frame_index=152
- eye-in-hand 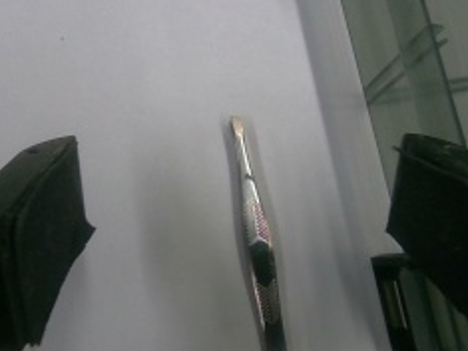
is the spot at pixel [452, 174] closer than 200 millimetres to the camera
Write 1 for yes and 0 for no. 1
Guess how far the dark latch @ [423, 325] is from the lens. 100 millimetres
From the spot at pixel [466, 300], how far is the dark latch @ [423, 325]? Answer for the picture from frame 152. 24 millimetres
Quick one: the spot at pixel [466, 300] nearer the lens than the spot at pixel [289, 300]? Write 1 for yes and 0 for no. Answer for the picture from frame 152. 1
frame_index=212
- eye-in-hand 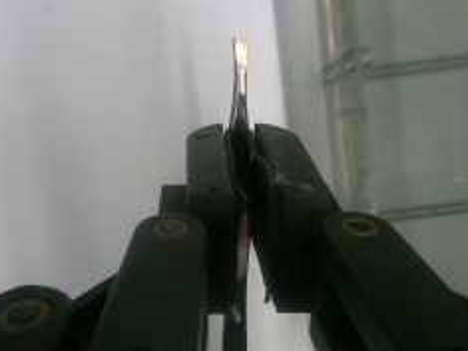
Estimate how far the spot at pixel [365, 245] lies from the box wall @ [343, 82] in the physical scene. 86 millimetres
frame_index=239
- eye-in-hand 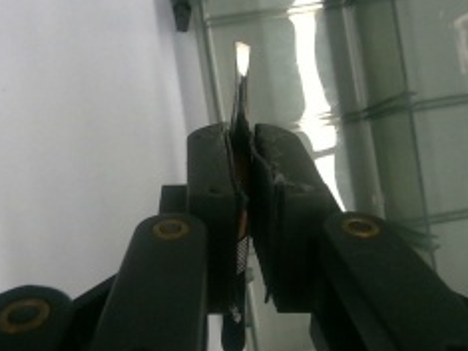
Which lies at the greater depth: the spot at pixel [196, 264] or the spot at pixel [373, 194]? the spot at pixel [373, 194]
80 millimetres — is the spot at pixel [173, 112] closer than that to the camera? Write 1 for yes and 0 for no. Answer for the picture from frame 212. 0
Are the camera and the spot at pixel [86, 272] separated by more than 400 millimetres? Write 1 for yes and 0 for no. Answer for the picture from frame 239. 0
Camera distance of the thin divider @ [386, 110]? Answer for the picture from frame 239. 164 millimetres
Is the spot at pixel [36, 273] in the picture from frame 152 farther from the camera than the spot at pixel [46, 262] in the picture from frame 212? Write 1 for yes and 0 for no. 0
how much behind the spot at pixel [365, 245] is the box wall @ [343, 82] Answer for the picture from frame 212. 73 millimetres
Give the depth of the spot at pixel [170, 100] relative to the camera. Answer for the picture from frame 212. 148 millimetres
